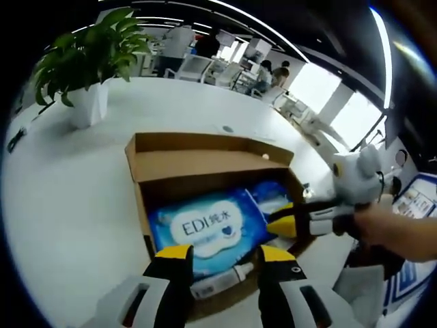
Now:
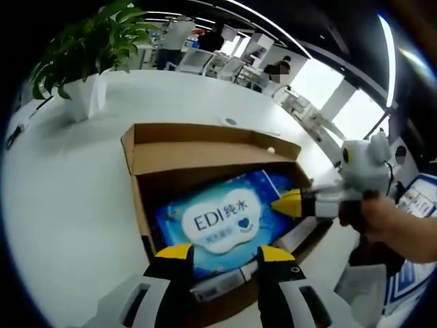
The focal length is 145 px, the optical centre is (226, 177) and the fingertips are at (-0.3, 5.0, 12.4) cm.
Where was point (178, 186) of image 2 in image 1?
[174, 193]
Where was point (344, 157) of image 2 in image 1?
[334, 171]
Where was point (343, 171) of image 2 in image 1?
[335, 183]
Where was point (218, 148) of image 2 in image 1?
[214, 156]
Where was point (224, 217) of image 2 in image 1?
[209, 224]
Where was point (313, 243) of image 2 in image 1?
[304, 245]
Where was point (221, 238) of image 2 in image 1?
[207, 244]
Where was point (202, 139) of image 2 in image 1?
[200, 147]
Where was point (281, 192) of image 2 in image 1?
[274, 198]
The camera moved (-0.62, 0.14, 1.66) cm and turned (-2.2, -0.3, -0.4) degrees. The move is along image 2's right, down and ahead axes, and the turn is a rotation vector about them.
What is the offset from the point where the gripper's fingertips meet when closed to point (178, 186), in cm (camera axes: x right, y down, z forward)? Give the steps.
In image 1: (174, 193)
Lens distortion: small
With the camera's turn undone = (174, 193) rotated by (2.2, 0.3, 0.4) degrees = (175, 187)
Parallax in x = 175 - 178 = -3 px, too small to triangulate
Depth by eye ~ 17.0 cm
Right of the camera ~ -5.8 cm
Down from the camera ~ 1.1 cm
Offset = (right, down, depth) - fingertips = (-5.8, 1.1, 17.0) - (-0.3, 5.0, 12.4) = (-5.5, -3.9, 4.6) cm
Between the fingers? no
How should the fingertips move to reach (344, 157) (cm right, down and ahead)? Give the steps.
In image 1: (334, 171)
Lens distortion: too large to triangulate
Depth by eye ~ 15.1 cm
Right of the camera ~ 16.7 cm
Down from the camera ~ -2.9 cm
Offset = (right, down, depth) - fingertips = (16.7, -2.9, 15.1) - (-0.3, 5.0, 12.4) = (17.0, -7.9, 2.7) cm
Between the fingers? no
